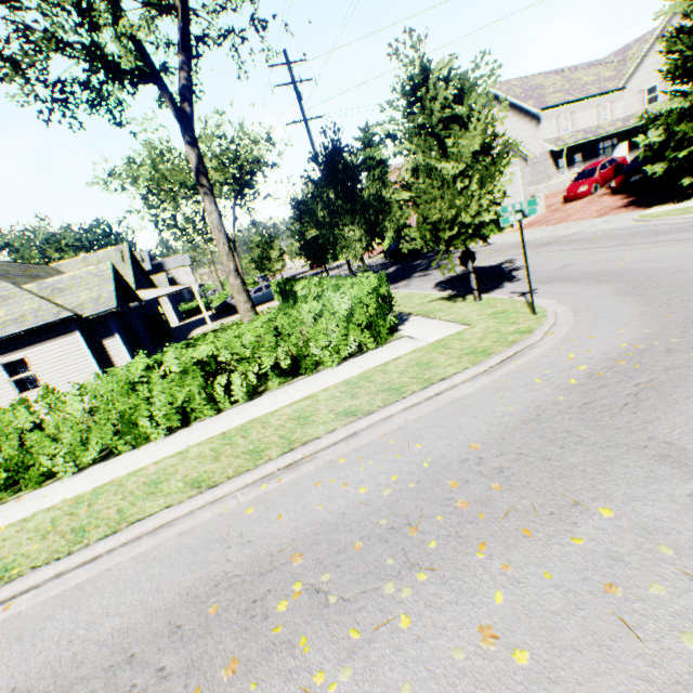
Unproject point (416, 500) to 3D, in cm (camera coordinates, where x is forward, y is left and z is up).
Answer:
(389, -78, -173)

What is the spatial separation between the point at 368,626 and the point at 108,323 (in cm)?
1699

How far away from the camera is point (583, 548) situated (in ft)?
9.37

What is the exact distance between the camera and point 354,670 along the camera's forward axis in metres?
2.53

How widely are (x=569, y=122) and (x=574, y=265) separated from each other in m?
30.1

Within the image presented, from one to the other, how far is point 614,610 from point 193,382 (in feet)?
24.8

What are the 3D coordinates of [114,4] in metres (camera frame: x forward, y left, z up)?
(10.46, 7.01, 10.31)

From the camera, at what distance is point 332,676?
100 inches

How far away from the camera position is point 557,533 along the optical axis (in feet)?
9.98

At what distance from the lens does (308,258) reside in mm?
23953

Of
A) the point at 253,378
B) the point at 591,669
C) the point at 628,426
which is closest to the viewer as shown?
the point at 591,669

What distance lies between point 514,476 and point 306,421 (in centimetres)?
360

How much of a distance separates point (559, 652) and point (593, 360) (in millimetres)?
4470

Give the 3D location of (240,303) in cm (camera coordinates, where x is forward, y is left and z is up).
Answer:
(1403, 428, 173)

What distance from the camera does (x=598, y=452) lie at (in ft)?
12.3

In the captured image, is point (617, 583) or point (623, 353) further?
point (623, 353)

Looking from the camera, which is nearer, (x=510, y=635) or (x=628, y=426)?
(x=510, y=635)

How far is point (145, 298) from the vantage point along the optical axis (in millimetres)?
24625

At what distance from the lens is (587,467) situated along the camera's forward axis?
3.61m

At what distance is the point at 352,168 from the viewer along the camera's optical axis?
50.0 feet

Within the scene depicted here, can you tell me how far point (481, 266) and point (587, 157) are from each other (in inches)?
1103

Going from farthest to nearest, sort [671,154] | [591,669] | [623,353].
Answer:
[671,154], [623,353], [591,669]

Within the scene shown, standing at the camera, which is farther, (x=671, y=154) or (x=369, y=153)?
(x=369, y=153)
